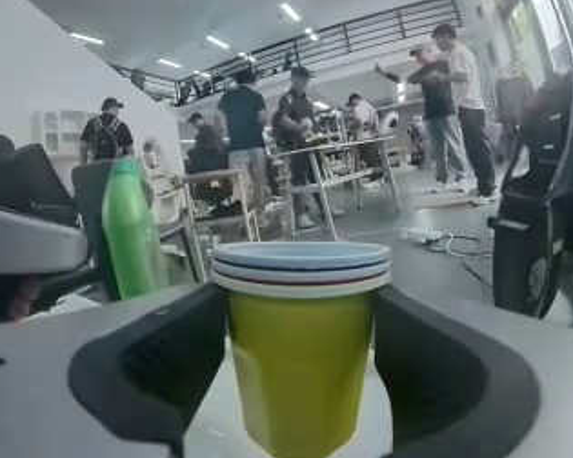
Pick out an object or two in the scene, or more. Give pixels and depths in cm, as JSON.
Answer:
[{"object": "cups", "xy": [301, 364], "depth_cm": 9.6}]

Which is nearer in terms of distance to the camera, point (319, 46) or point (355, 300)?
point (355, 300)

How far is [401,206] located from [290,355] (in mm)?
2873

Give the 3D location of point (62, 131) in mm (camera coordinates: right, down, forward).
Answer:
(-3015, -1092, 2948)

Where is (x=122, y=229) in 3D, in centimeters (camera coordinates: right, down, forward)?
(-14.5, 0.7, 23.2)

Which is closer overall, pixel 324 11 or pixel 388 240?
pixel 388 240

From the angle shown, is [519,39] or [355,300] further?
[519,39]

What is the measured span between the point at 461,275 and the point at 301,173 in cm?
159.1

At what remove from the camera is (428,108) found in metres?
2.488

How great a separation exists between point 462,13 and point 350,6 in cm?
239.6

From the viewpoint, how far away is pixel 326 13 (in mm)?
4671

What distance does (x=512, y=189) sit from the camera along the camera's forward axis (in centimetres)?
76.0

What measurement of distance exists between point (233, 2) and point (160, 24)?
84.44 inches

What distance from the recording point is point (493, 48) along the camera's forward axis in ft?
9.980

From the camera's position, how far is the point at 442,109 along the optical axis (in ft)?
7.804

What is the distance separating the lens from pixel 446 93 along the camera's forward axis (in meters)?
2.285

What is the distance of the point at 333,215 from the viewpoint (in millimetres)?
2937

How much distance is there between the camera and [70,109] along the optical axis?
3029mm
